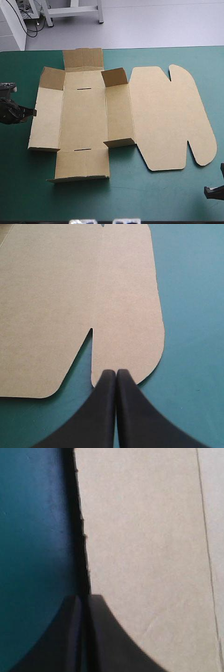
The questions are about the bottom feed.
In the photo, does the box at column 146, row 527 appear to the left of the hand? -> No
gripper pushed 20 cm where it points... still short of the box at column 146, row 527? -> No
